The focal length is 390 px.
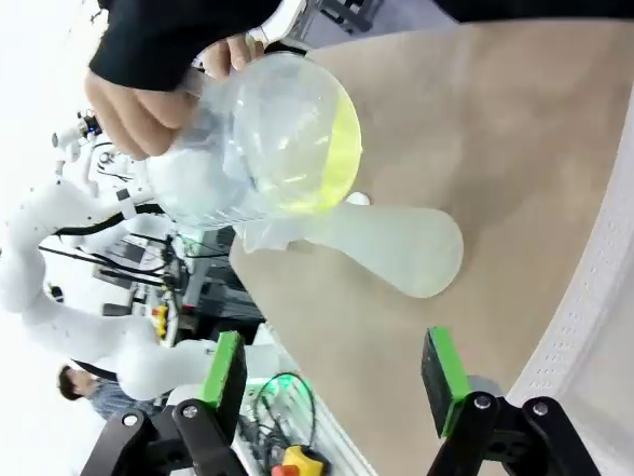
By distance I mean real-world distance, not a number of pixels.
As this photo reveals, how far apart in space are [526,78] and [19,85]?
14.233 ft

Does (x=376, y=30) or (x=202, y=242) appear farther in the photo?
(x=376, y=30)

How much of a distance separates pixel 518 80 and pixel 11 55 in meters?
4.387

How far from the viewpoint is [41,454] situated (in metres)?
2.467

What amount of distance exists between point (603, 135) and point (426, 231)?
0.210 meters

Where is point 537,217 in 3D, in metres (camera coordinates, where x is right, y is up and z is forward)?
(0.217, 0.021, 0.342)

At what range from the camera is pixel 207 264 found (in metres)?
1.924

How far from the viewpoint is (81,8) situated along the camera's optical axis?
116.59 inches

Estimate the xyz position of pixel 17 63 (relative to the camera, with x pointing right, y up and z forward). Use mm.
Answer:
(-3010, 1787, 2816)

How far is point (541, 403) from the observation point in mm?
88

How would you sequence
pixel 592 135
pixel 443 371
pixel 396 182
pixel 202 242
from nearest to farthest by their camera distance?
pixel 443 371 → pixel 592 135 → pixel 396 182 → pixel 202 242

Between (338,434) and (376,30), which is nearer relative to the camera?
(338,434)

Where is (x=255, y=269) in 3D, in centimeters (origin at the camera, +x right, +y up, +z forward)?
(-14.0, -7.0, 87.5)

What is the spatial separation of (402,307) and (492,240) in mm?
144

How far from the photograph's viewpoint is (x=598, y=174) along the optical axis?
0.962ft

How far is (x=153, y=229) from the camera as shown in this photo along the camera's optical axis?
1.904m

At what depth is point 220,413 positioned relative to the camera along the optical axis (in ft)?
0.323

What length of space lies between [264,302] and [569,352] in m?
0.621

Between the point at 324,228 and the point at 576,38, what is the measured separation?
0.360 m

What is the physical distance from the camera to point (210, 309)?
2.084 metres

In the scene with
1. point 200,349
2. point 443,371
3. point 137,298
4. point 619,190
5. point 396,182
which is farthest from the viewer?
point 137,298

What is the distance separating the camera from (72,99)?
3274mm

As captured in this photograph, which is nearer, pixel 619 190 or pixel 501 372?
pixel 619 190
